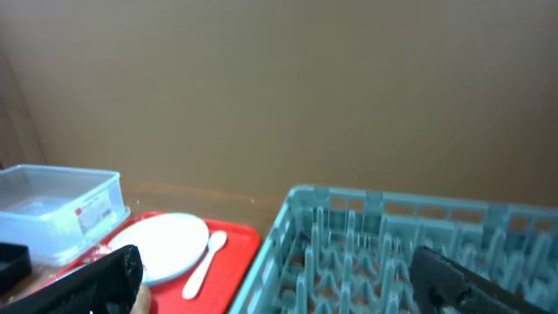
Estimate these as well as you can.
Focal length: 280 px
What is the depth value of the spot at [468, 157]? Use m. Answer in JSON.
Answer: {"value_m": 0.535}
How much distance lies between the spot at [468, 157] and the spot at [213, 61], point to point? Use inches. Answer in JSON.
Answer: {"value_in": 21.7}
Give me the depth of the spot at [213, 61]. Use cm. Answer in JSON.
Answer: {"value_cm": 61.4}
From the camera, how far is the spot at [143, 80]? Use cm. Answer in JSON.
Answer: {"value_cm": 68.2}
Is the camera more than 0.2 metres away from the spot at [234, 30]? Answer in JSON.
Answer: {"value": true}
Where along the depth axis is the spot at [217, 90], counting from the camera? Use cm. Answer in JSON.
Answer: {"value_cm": 63.6}
